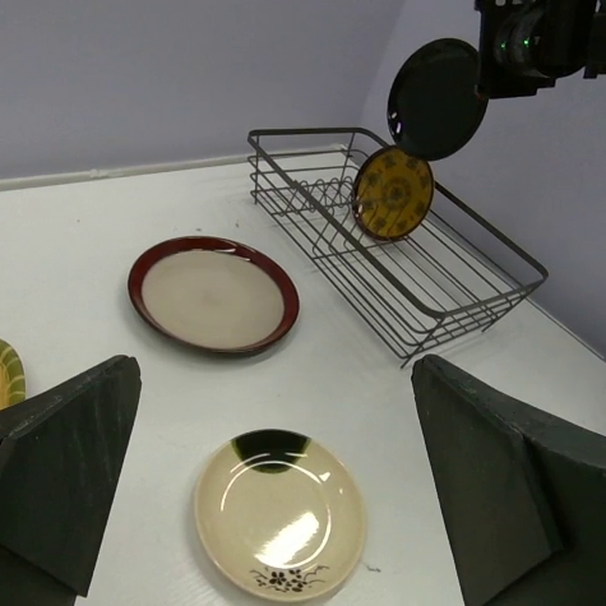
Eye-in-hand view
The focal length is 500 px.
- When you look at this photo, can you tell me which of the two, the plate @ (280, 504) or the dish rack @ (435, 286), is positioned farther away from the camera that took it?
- The dish rack.
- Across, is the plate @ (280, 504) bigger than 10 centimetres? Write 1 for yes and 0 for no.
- 1
